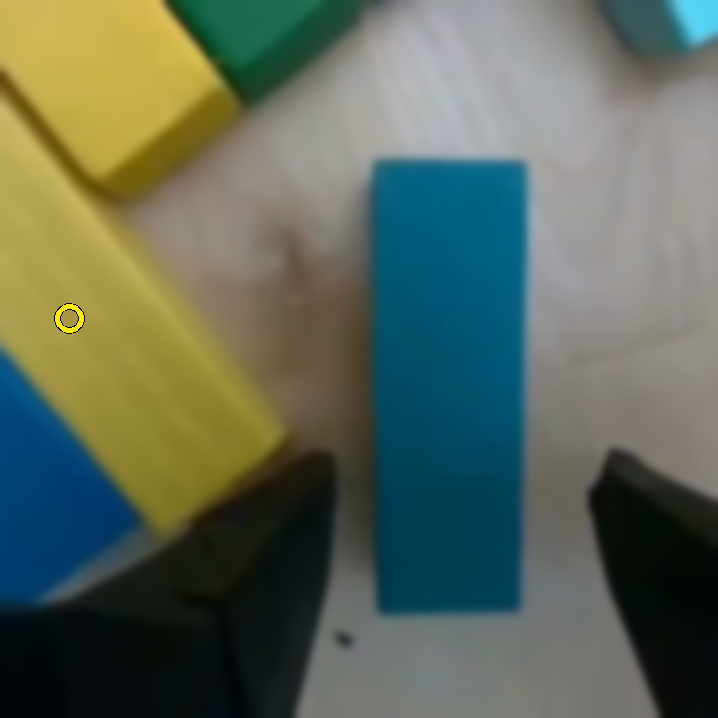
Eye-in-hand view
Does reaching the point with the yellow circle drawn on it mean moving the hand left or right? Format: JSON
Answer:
{"result": "left"}
